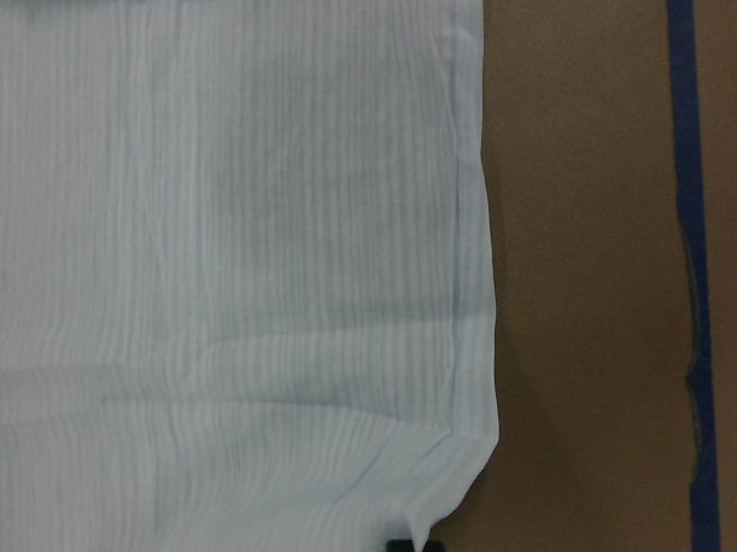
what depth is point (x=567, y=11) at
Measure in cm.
about 23.0 cm
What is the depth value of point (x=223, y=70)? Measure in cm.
about 25.7 cm
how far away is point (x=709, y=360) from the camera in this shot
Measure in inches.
about 8.3 in
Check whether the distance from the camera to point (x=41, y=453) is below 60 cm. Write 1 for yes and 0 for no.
1
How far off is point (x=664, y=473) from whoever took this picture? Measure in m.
about 0.213 m
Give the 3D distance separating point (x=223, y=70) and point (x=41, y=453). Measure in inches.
about 7.9 in
